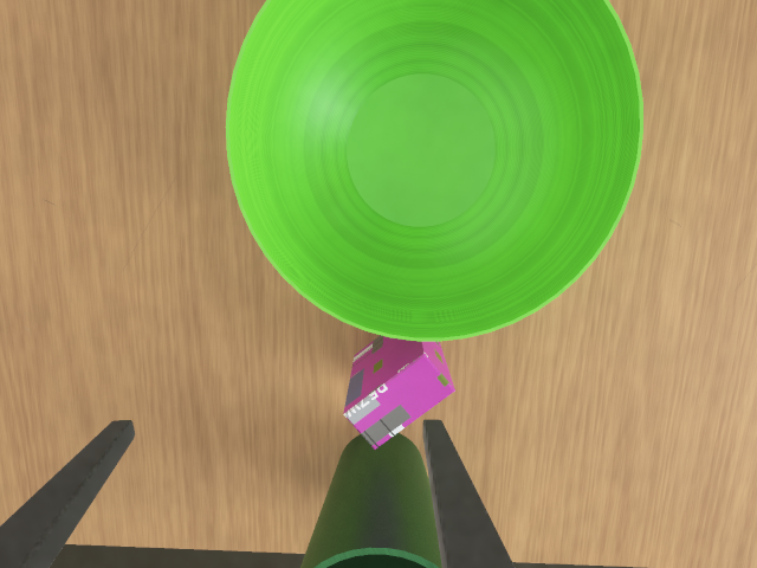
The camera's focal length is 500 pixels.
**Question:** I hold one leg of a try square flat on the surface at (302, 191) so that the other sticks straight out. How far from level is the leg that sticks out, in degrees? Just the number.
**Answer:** 43

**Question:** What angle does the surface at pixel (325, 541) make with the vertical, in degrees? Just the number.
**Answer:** 6

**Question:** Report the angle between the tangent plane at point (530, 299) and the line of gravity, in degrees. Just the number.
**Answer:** 3

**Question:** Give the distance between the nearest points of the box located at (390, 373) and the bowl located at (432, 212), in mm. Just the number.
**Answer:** 5

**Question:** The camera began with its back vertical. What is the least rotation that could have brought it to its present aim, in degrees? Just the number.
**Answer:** 78

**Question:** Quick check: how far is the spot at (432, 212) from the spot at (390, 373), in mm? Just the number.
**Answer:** 99

